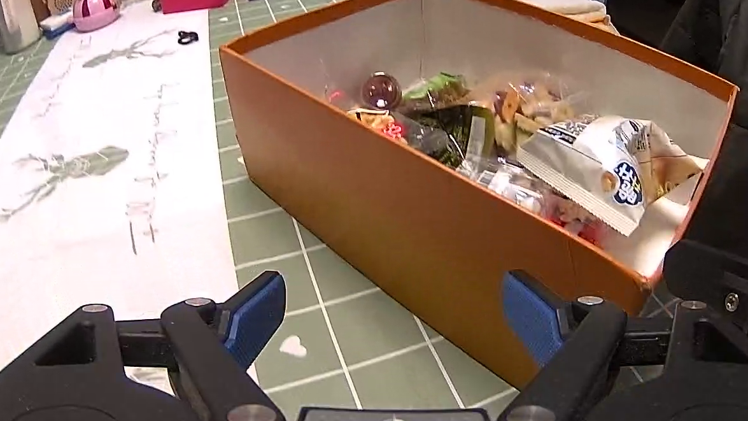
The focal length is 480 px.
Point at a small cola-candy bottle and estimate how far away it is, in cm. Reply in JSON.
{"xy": [381, 89], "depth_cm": 38.3}
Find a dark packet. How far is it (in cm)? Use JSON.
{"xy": [447, 128], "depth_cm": 38.2}
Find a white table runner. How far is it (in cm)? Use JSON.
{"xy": [73, 187], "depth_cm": 36.8}
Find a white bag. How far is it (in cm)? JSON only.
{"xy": [600, 155], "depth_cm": 27.4}
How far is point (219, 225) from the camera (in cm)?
33.5
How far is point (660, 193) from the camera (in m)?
0.288
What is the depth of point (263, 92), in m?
0.279
